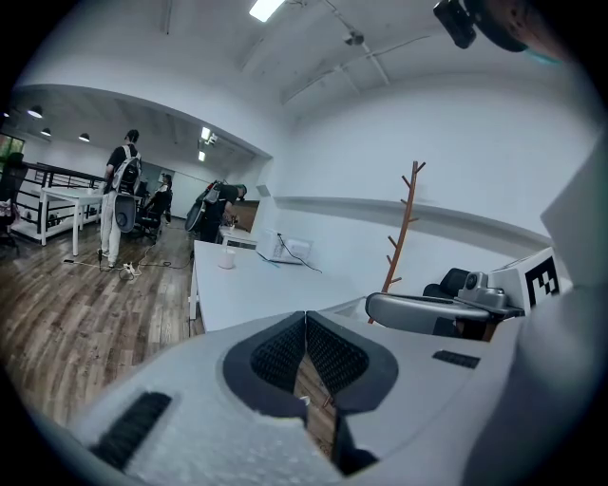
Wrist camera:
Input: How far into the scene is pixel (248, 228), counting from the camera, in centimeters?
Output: Pixel (248, 228) sits about 308.8 centimeters away.
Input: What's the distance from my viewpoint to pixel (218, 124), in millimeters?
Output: Roughly 1472 millimeters from the viewpoint.
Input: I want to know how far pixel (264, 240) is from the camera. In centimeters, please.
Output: About 120.0 centimeters from the camera.
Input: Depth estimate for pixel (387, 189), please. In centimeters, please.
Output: About 102.7 centimeters from the camera.
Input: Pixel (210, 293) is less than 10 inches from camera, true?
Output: no
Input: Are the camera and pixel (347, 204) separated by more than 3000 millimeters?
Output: no
